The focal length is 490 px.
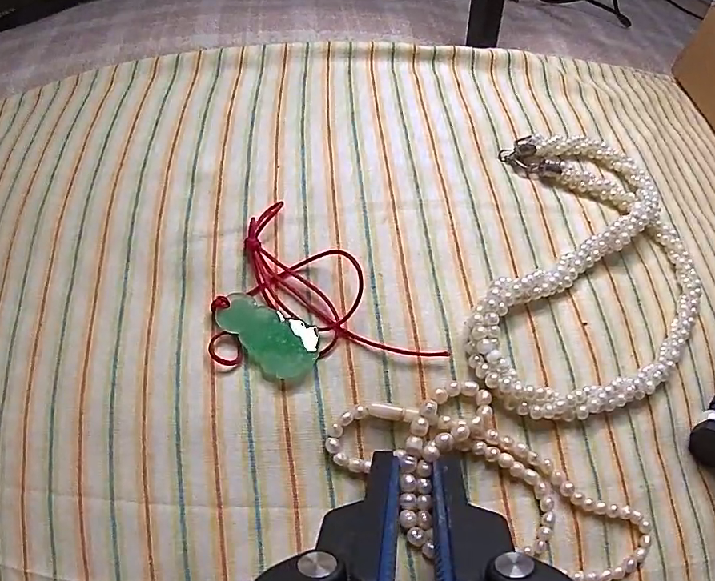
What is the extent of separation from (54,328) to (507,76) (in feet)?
0.69

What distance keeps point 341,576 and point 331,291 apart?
0.282ft

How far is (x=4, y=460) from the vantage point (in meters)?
0.10

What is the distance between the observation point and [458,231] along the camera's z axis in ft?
0.52

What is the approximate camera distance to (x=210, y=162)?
0.534 feet

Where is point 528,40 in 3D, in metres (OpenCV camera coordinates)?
(0.091, -0.144, 0.242)

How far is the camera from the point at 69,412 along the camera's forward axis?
0.12 m

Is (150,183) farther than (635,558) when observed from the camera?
Yes

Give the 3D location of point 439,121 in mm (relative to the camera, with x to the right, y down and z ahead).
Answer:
(31, -68, 186)

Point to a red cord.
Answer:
(255,243)

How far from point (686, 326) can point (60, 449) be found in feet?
0.66

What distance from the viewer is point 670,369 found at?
138mm

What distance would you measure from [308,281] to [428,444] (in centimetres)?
5.7

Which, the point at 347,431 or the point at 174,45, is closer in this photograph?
the point at 347,431

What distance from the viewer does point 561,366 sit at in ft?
0.45

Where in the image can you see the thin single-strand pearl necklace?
(537, 480)

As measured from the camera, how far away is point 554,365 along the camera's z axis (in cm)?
13.7

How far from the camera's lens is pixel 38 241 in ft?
0.46

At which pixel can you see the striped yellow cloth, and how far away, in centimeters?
[9,320], 12.6 centimeters
